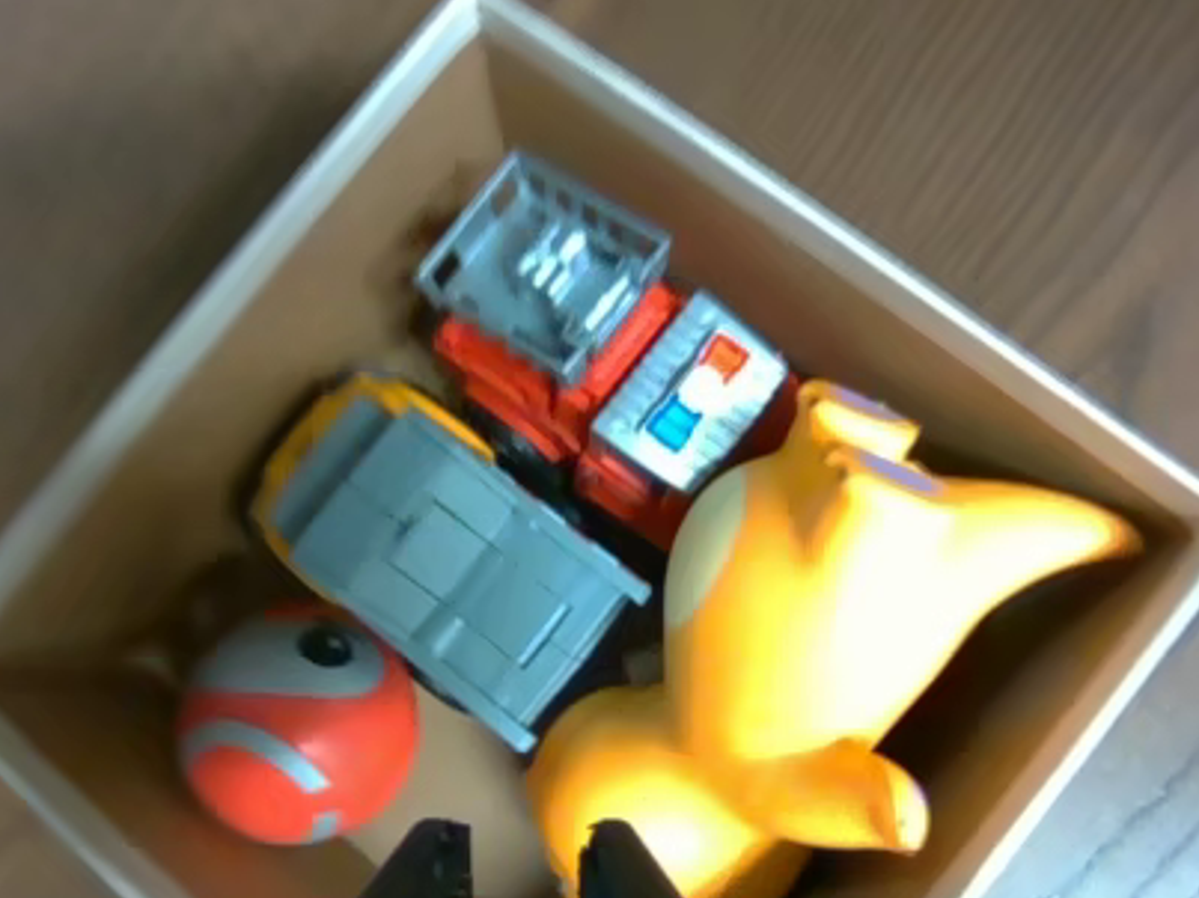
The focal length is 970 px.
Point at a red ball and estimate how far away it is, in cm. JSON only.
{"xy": [301, 694], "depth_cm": 21.7}
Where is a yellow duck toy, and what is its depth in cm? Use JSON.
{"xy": [843, 560], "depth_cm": 19.1}
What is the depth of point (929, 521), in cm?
19.2
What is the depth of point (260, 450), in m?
0.25
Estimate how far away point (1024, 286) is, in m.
0.28
